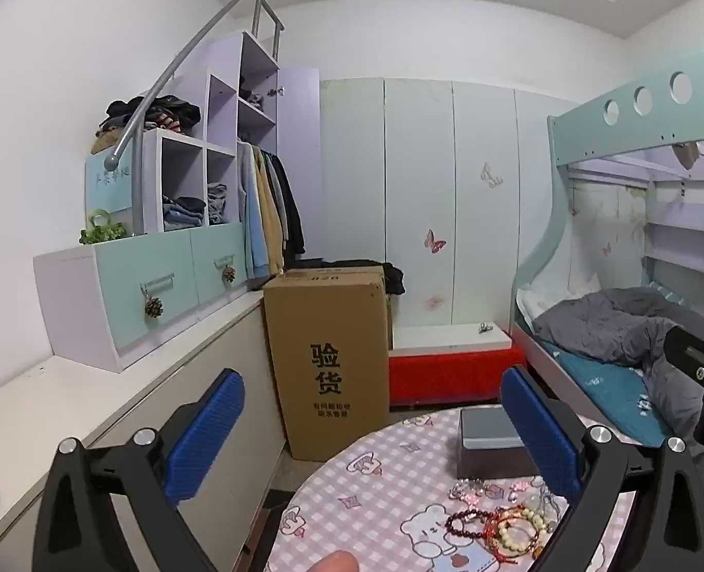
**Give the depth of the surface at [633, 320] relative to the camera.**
The distance between the lens and the surface at [633, 320] is 996 mm.

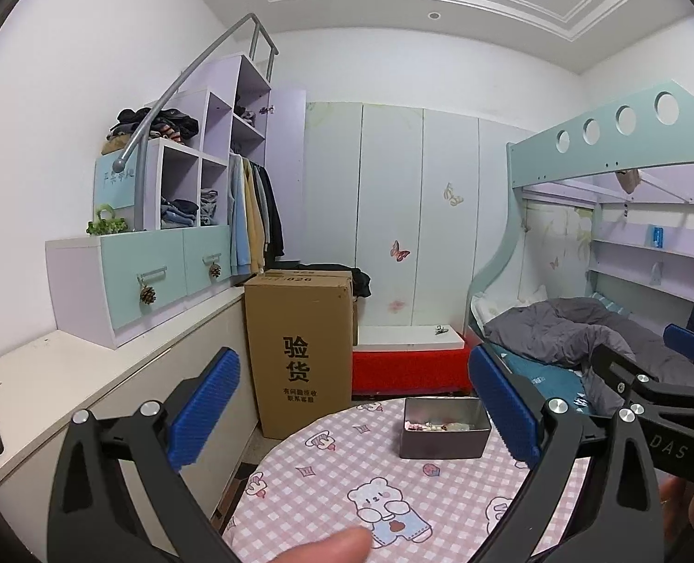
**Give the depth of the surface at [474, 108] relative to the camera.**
The distance between the lens and the surface at [474, 108] is 1552 mm.

